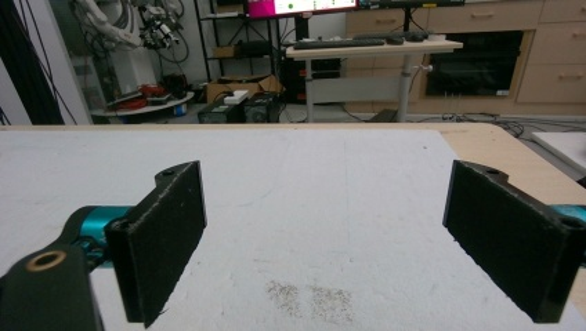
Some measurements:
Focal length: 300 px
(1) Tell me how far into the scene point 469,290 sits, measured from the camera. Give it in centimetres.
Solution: 17.3 cm
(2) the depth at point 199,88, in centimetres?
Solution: 315.3 cm
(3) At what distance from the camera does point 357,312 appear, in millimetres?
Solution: 164 mm
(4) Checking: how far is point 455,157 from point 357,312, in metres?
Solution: 0.231 m
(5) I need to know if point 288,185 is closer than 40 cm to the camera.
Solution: yes
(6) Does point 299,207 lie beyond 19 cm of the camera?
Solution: yes
